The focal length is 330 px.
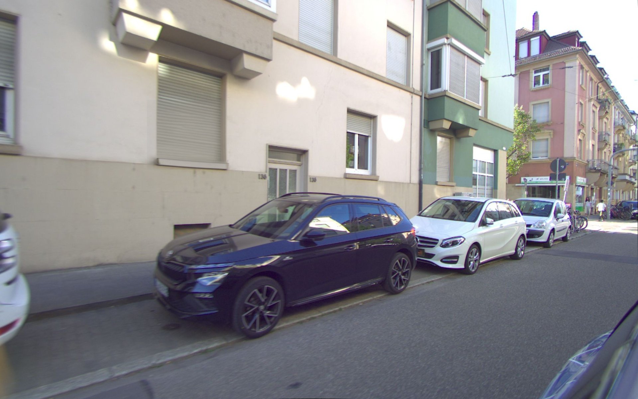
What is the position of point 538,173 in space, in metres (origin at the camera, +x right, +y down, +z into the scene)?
(21.16, -2.04, 31.17)

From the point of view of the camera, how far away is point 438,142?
45.7ft

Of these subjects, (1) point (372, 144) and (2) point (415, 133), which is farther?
(2) point (415, 133)

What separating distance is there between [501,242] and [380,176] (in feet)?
14.6

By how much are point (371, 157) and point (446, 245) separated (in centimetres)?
503

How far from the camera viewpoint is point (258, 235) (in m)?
4.00

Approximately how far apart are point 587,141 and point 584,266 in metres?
32.2

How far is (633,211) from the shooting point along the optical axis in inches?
1033

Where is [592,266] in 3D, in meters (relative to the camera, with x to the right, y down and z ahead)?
(6.21, 1.52, 7.36)

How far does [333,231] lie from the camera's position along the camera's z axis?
5.10m

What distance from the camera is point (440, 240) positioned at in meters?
6.67

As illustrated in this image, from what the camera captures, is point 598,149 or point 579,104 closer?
point 579,104

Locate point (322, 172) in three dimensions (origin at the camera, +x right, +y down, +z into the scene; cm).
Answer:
(21, -66, 948)

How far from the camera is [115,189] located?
19.9 feet

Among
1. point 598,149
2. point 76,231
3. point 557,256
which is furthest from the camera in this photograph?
point 598,149

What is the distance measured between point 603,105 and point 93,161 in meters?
45.8

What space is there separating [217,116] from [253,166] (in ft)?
4.54

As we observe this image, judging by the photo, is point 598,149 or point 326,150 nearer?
point 326,150

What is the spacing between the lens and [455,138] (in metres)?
14.6

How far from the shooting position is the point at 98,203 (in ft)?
19.4

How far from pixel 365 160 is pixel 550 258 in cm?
589

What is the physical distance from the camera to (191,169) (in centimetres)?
700

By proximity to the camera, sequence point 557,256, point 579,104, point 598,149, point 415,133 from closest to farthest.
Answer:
point 557,256 → point 415,133 → point 579,104 → point 598,149
